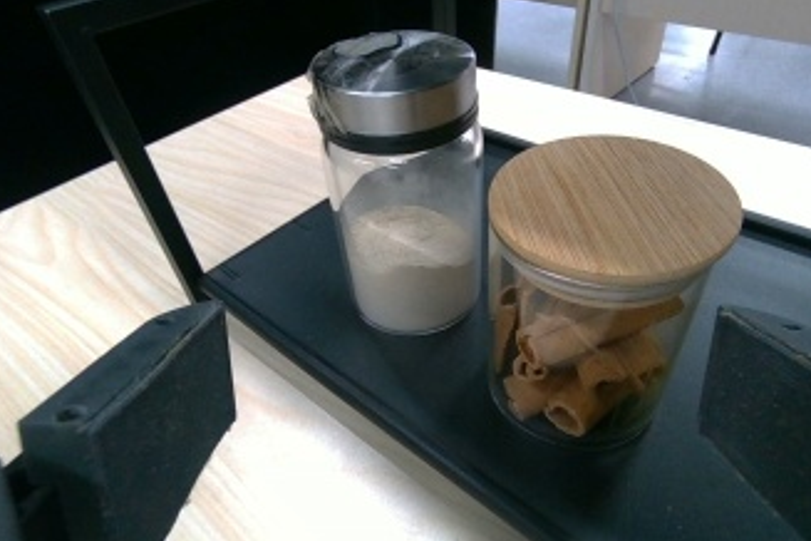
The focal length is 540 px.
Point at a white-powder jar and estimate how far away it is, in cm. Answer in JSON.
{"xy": [405, 187], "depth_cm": 17.4}
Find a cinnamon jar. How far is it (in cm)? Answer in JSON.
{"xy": [598, 289], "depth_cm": 12.8}
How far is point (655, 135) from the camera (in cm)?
35.7
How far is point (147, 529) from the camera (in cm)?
6.9
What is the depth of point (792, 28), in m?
1.29
